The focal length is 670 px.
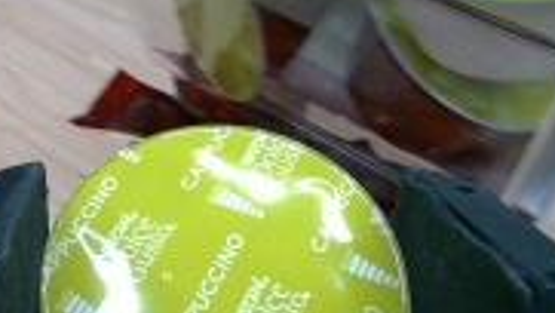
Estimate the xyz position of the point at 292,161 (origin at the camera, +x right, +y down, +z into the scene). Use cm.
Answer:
(0.2, 0.1, 11.1)

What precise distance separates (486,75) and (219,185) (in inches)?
2.35

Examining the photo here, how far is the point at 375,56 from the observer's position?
150 millimetres

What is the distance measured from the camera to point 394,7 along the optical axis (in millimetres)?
133

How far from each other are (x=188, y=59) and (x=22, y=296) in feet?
0.437

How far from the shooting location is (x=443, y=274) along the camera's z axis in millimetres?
93

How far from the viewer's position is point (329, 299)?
9.7 cm

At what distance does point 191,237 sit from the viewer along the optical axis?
10.0cm

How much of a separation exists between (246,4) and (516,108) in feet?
0.211

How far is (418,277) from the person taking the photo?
0.327 feet

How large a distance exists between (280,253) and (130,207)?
0.081ft

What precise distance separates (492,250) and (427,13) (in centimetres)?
5.7

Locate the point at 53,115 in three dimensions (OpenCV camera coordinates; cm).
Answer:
(-13.9, -2.6, 40.2)

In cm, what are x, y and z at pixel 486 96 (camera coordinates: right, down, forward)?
(4.0, -1.2, 14.1)

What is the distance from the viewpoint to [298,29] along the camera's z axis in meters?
0.158

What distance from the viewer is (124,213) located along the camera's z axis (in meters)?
0.103

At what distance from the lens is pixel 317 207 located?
4.15 inches

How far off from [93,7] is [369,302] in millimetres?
474
